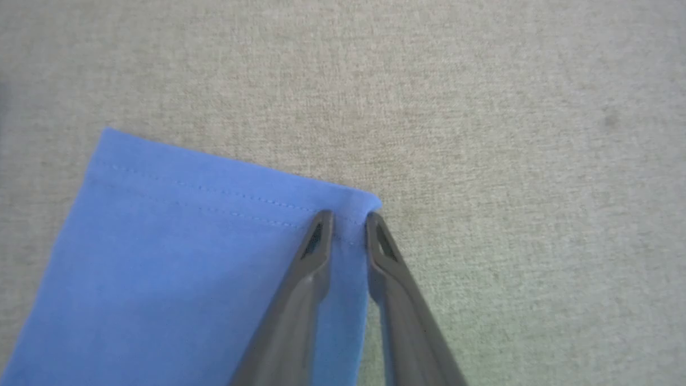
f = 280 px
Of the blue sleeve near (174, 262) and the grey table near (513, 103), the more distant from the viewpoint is the grey table.
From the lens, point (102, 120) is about ten centimetres away.
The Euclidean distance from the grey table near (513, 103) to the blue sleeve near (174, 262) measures fourteen centimetres.
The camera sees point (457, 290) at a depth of ten centimetres.
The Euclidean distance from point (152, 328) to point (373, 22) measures fourteen centimetres.
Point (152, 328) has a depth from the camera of eight centimetres.
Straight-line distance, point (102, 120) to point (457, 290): fourteen centimetres.
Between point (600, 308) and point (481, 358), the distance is five centimetres.
